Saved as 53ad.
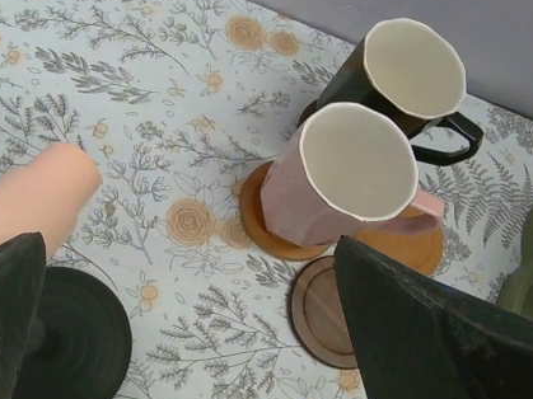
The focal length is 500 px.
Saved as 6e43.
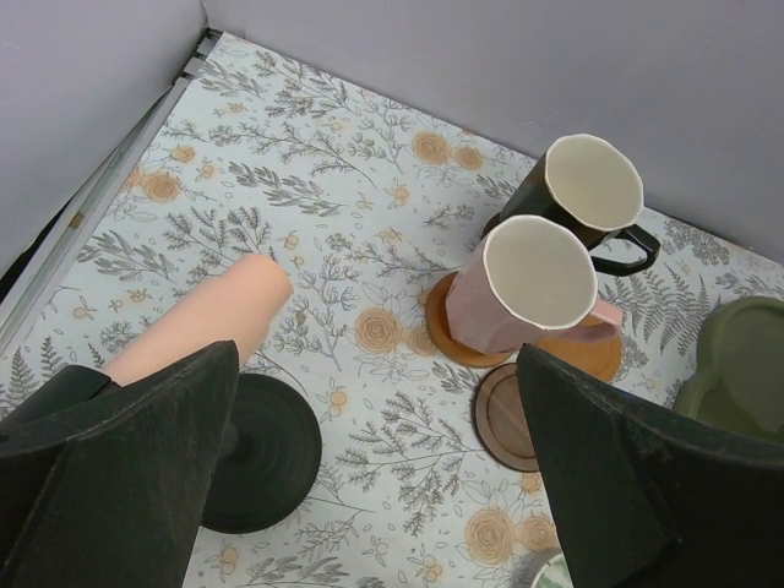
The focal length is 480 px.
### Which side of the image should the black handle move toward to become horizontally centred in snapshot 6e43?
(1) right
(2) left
(2)

